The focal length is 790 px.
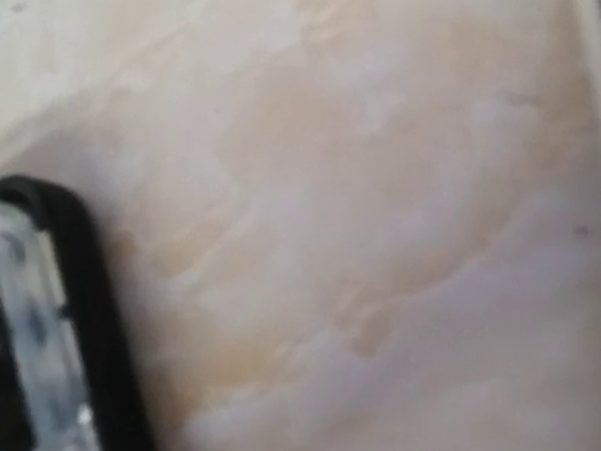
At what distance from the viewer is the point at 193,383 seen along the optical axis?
4.89 inches

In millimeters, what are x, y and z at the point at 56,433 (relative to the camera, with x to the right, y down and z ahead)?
(-38, 32, 118)

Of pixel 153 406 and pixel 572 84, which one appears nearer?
pixel 572 84

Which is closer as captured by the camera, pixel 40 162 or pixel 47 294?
pixel 47 294

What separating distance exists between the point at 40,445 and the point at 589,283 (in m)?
0.086

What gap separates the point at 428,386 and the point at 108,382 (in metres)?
0.050

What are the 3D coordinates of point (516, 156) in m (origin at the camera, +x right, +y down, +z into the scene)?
(0.030, -0.010, 0.107)

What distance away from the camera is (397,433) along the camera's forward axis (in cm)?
10.8

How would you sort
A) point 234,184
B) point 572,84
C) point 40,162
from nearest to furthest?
point 572,84, point 234,184, point 40,162

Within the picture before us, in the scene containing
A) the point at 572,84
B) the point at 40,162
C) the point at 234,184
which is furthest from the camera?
the point at 40,162

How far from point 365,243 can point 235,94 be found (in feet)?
0.113

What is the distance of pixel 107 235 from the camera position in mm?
137

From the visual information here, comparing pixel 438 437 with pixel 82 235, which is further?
pixel 82 235

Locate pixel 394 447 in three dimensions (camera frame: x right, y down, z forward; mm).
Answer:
(13, 31, 108)

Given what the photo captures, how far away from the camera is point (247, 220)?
124 millimetres

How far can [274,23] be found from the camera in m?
0.128

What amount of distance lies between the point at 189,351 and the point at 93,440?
2.1 centimetres

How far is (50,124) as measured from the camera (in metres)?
0.147

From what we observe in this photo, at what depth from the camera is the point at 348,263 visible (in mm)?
116

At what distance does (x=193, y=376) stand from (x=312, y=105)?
0.047 m

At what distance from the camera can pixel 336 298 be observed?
0.380ft

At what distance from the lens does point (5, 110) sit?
15.4 cm
